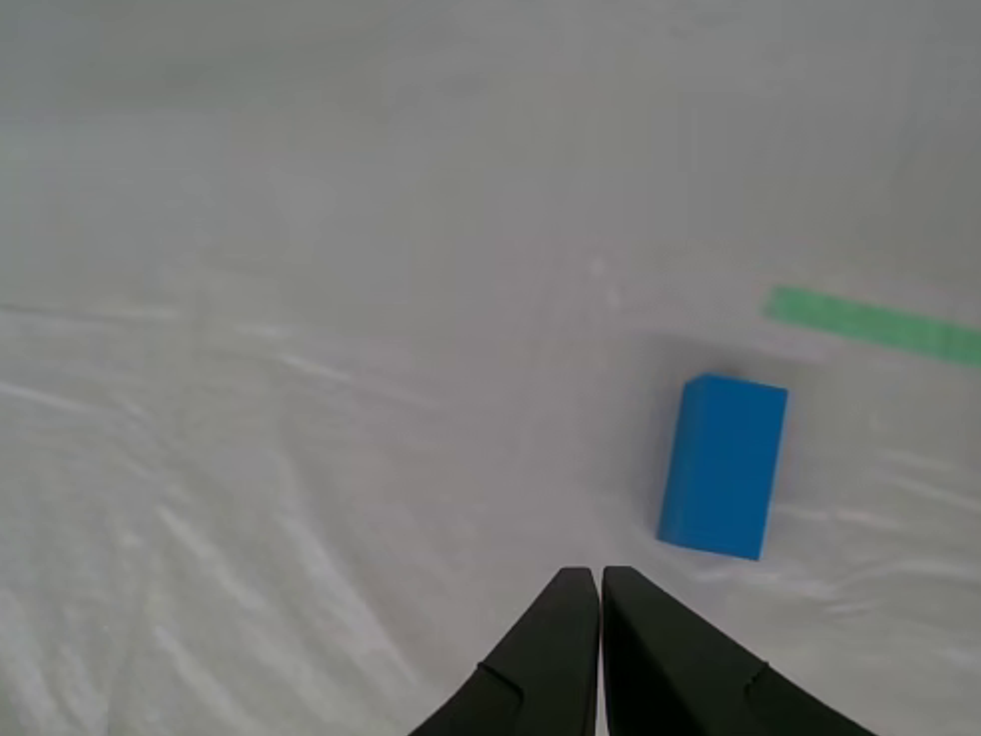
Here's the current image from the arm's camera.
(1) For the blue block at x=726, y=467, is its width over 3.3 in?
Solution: nope
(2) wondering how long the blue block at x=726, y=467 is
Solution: The true length of the blue block at x=726, y=467, not its pixel size, is 3.1 in.
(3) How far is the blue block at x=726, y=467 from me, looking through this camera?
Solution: The distance between the camera and the blue block at x=726, y=467 comes out to 14.0 in.
